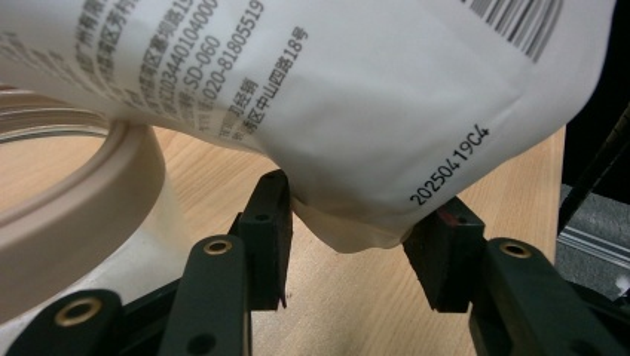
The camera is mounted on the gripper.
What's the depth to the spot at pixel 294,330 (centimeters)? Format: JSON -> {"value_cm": 13.5}
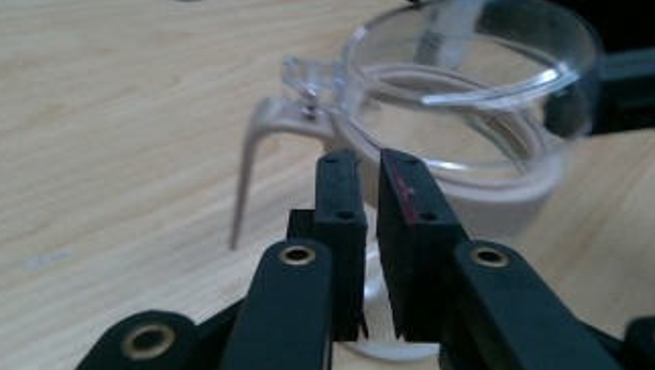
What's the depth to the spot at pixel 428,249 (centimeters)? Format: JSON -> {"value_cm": 7.3}
